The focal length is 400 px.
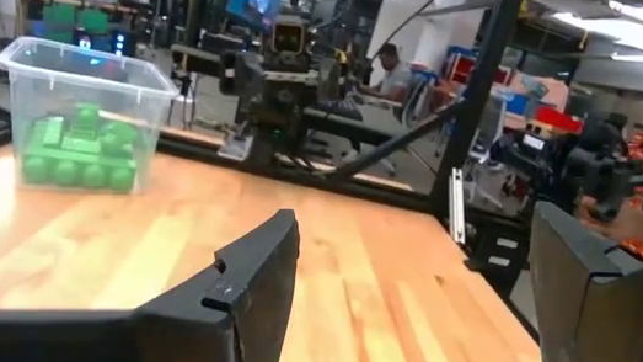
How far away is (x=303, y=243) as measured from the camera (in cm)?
52.4

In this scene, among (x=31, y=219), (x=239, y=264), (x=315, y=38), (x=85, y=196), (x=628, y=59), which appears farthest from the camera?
(x=628, y=59)

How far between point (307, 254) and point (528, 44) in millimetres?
5424

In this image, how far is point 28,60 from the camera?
609 millimetres

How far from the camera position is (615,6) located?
4.576 m

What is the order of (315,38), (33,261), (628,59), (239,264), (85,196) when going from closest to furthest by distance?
1. (239,264)
2. (33,261)
3. (85,196)
4. (315,38)
5. (628,59)

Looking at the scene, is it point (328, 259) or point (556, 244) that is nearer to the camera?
point (556, 244)

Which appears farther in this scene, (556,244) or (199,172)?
(199,172)

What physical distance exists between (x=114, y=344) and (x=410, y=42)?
4.985 metres

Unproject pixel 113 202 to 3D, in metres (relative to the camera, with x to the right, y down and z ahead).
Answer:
(-0.253, 0.026, 0.494)

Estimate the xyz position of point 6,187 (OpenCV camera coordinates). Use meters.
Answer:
(-0.359, 0.008, 0.464)

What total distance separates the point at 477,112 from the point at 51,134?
676 millimetres

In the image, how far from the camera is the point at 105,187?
0.519 m

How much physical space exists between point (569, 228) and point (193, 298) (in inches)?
3.06

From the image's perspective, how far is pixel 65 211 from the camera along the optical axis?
450 millimetres

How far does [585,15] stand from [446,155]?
531.3 cm

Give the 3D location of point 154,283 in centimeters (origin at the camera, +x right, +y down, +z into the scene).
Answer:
(-15.5, 9.5, 37.7)

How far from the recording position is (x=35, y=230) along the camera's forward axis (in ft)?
1.322

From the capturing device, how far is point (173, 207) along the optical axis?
1.707ft

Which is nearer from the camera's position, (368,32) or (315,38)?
(315,38)

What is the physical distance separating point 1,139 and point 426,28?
4.701m

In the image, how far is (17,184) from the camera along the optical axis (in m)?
0.478

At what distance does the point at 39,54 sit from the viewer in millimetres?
626
